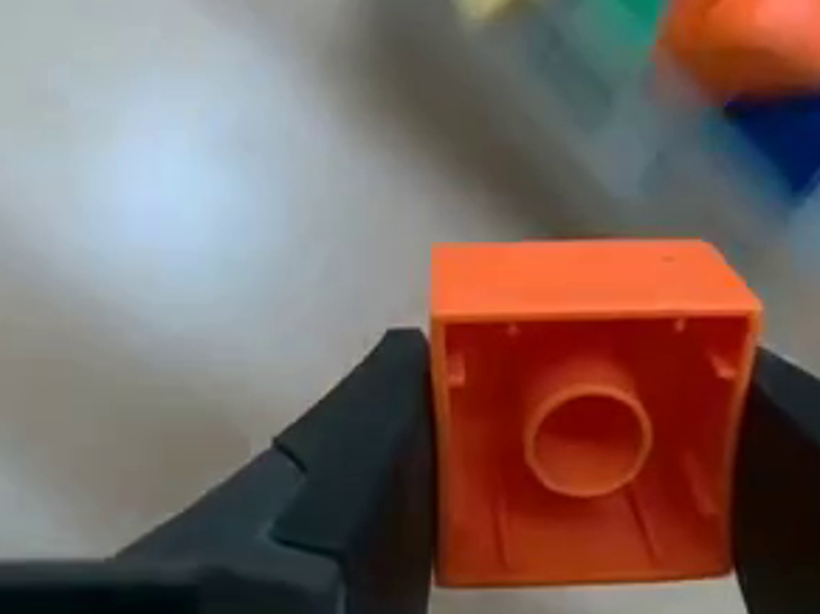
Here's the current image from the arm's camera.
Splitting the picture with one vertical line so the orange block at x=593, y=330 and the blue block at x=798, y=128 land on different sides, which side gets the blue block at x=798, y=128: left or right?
right

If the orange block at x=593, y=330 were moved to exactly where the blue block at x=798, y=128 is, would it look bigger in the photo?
no

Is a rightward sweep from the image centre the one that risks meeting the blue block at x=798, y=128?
yes

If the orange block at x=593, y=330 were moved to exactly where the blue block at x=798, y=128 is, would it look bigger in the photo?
no

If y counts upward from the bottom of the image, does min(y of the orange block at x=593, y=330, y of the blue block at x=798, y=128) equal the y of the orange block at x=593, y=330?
yes

